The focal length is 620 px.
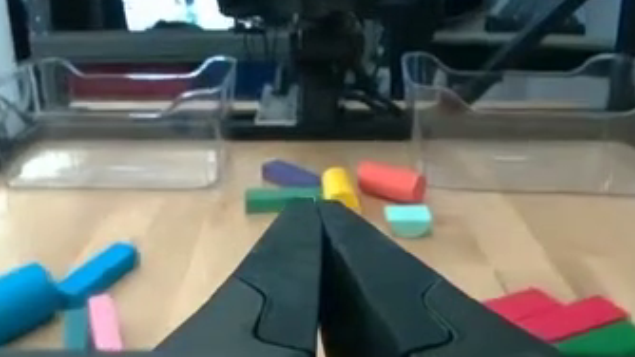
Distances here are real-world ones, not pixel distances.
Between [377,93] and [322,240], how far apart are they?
70.6cm

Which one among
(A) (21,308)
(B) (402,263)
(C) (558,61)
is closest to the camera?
(B) (402,263)

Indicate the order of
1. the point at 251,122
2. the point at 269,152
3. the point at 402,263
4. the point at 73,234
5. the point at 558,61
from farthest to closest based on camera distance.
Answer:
1. the point at 558,61
2. the point at 251,122
3. the point at 269,152
4. the point at 73,234
5. the point at 402,263

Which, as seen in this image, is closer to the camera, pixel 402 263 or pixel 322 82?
pixel 402 263

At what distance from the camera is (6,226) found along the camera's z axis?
0.52m

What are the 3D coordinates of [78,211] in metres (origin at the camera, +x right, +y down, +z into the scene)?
(-0.219, 0.030, 0.549)

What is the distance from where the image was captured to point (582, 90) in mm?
756

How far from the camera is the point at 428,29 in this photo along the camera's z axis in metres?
1.25

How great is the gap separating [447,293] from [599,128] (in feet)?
2.29

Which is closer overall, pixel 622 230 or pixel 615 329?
pixel 615 329

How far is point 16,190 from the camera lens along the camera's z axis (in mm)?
586

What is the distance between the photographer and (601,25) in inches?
44.21

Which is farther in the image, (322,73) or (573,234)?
(322,73)

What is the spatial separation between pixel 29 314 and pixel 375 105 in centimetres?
49.6

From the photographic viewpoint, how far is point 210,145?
25.56 inches

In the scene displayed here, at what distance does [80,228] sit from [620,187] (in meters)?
0.49

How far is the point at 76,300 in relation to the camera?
423 millimetres

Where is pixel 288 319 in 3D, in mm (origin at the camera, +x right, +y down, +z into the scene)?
(-3, 15, 67)

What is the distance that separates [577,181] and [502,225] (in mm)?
126

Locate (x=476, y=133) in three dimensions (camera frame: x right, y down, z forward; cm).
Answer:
(16.7, -4.9, 67.2)

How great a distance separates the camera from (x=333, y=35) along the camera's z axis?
709 mm

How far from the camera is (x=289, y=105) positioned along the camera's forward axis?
2.601ft

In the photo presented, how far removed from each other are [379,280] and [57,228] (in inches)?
19.67
